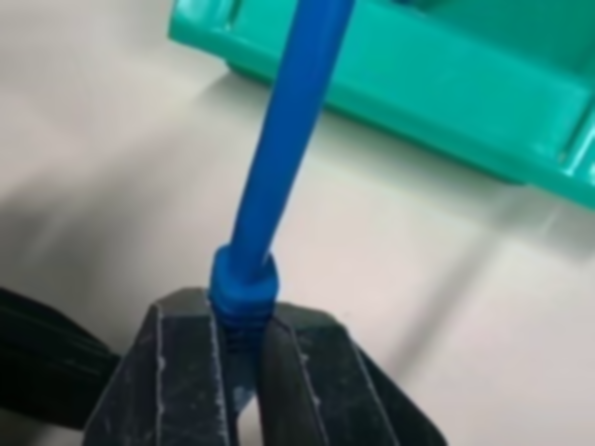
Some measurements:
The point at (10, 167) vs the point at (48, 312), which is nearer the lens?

The point at (48, 312)

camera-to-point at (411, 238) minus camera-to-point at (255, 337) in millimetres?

Around 83 millimetres

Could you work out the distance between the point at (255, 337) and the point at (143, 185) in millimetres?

Around 84 millimetres

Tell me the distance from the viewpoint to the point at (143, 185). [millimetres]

Around 184 millimetres

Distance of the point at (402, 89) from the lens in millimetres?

Around 176 millimetres

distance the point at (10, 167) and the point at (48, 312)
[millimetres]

Around 56 millimetres

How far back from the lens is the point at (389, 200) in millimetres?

Around 201 millimetres

